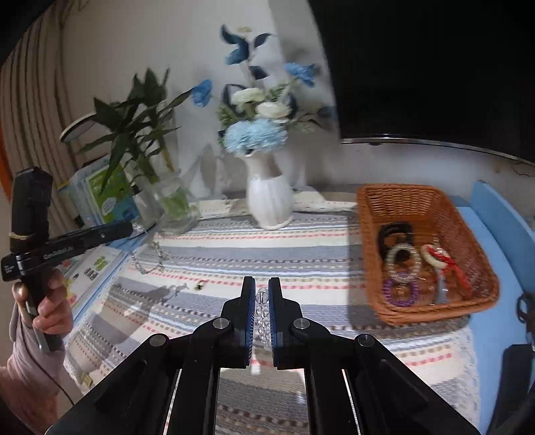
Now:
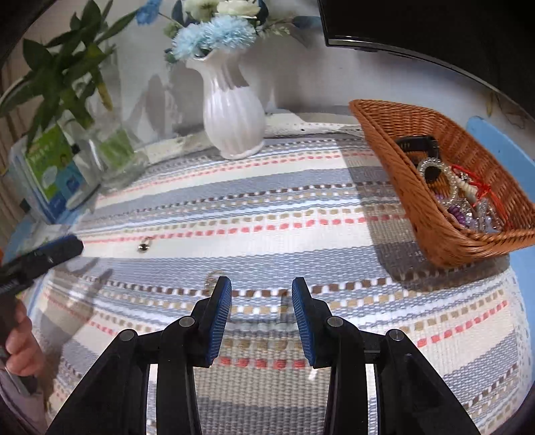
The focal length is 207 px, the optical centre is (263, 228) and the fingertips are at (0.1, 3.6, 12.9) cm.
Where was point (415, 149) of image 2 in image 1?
[401, 230]
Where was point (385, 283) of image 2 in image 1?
[345, 329]
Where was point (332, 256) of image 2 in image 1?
[318, 309]
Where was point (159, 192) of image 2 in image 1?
[211, 246]
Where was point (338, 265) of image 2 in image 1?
[320, 315]
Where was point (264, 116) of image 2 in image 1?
[293, 195]
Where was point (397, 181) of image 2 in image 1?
[366, 262]
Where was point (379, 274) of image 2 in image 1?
[344, 324]
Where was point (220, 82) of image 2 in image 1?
[260, 170]
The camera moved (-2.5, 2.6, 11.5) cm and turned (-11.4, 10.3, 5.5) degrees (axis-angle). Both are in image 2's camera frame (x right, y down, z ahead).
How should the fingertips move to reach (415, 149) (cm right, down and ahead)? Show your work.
In image 1: (401, 230)
Lens distortion: too large to triangulate
Estimated depth ≈ 19.2 cm
Right of the camera ≈ 19.0 cm
Down from the camera ≈ -9.9 cm
From the fingertips = (right, down, depth) − fingertips = (19.0, -9.9, 19.2) − (0.1, 3.6, 12.9) = (18.9, -13.5, 6.3) cm
Would closing now pinch that exact spot? no
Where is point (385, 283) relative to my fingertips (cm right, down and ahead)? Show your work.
In image 1: (345, 329)
Lens distortion: large, but it has little effect on this depth
Without the rotation = (345, 329) rotated by (11.4, -10.3, -5.5) degrees = (307, 273)
Parallax in x = 307 − 385 = -78 px
Pixels from centre = 307 − 263 = 44 px
Depth = (focal length × move right − pixels from centre × move ahead) / parallax = (207 × (-2.5) − 44 × 11.5) / (-78) = (-517.5 − 506) / (-78) = -1023.5 / (-78) = 13.1 cm
Right of the camera ≈ 9.1 cm
Down from the camera ≈ 4.1 cm
From the fingertips = (right, down, depth) − fingertips = (9.1, 4.1, 13.1) − (0.1, 3.6, 12.9) = (9.0, 0.5, 0.2) cm
Would closing now pinch that exact spot? no
